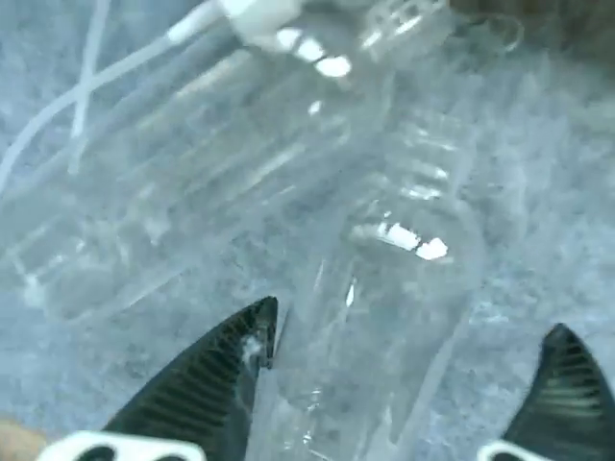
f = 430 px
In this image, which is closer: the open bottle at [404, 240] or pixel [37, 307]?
Weighing the open bottle at [404, 240] against pixel [37, 307] for camera distance, the nearer is the open bottle at [404, 240].
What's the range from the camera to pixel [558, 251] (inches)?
The distance from the camera to pixel [558, 251] is 4.5 in.
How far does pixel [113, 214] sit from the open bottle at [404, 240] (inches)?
Straight-line distance, the open bottle at [404, 240] to pixel [113, 214]: 3.6 in.
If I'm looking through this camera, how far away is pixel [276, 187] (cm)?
The estimated depth of pixel [276, 187] from the camera is 12.6 cm.
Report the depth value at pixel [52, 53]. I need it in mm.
Relative to the camera, pixel [52, 53] sits at a depth of 130 mm.
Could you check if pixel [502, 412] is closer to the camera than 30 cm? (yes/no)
Yes
